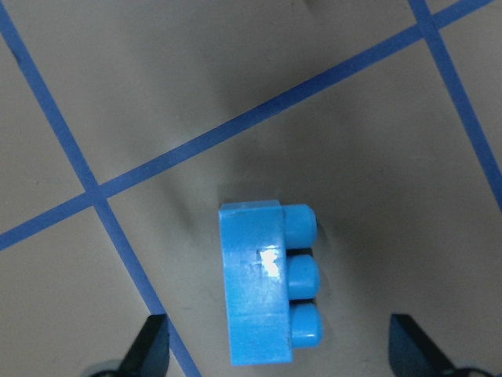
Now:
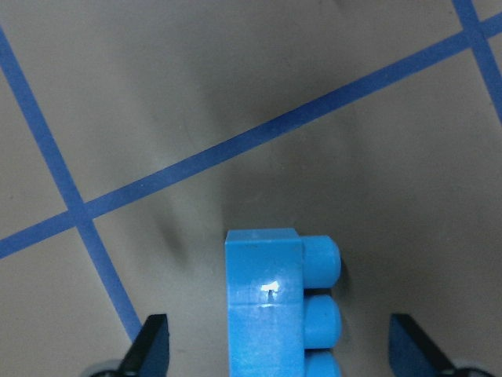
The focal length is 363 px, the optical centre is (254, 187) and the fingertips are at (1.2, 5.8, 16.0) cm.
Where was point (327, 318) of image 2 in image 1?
[307, 273]
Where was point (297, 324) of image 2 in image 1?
[282, 278]
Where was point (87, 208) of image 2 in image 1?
[101, 189]
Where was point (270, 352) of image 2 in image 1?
[260, 302]
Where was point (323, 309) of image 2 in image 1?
[304, 265]
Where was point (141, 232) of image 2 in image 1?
[149, 208]
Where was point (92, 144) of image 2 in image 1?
[104, 133]
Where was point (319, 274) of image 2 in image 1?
[298, 236]
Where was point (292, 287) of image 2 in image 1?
[275, 247]
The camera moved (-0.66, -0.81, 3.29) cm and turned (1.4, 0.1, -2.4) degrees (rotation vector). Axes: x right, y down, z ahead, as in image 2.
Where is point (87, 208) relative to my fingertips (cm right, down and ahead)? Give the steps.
Same point in image 1: (101, 189)
Lens distortion: small
With the camera's turn undone = (101, 189) rotated by (-1.4, -0.1, 2.4) degrees = (100, 191)
Shift in y = 191 − 208 = -17 px
Pixels from centre = 191 − 187 = 4 px
Depth = (focal length × move down − pixels from centre × move ahead) / shift = (363 × (-0.81) − 4 × 3.29) / (-17) = (-294.03 − 13.16) / (-17) = -307.19 / (-17) = 18.1 cm
Right of the camera = (x − centre x) × depth / focal length = (87 − 254) × 18.1 / 363 = -8.3 cm
Down from the camera = (y − centre y) × depth / focal length = (208 − 187) × 18.1 / 363 = 1.0 cm
Offset = (right, down, depth) − fingertips = (-8.3, 1.0, 18.1) − (1.2, 5.8, 16.0) = (-9.5, -4.8, 2.1) cm
Between the fingers? no
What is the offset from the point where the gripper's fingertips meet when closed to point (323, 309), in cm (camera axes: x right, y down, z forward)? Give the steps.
Same point in image 1: (304, 265)
Lens distortion: small
With the camera's turn undone = (304, 265) rotated by (-1.4, -0.1, 2.4) degrees = (300, 276)
Shift in y = 276 − 309 = -33 px
Pixels from centre = 276 − 187 = 89 px
Depth = (focal length × move down − pixels from centre × move ahead) / shift = (363 × (-0.81) − 89 × 3.29) / (-33) = (-294.03 − 292.81) / (-33) = -586.84 / (-33) = 17.8 cm
Right of the camera = (x − centre x) × depth / focal length = (323 − 254) × 17.8 / 363 = 3.4 cm
Down from the camera = (y − centre y) × depth / focal length = (309 − 187) × 17.8 / 363 = 6.0 cm
Offset = (right, down, depth) − fingertips = (3.4, 6.0, 17.8) − (1.2, 5.8, 16.0) = (2.2, 0.2, 1.8) cm
Between the fingers? no
